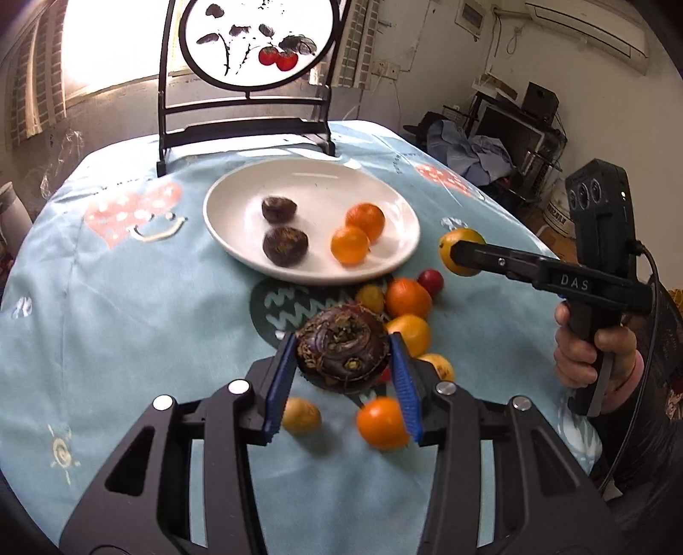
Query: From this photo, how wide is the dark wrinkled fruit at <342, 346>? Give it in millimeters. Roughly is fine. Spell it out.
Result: Thirty-nine millimetres
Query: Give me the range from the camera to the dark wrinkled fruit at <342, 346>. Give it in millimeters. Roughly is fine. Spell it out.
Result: One hundred three millimetres
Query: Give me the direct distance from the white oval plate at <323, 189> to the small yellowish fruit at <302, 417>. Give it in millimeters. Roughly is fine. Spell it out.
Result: Three hundred eighteen millimetres
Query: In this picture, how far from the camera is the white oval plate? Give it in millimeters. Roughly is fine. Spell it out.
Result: Three hundred eighty millimetres
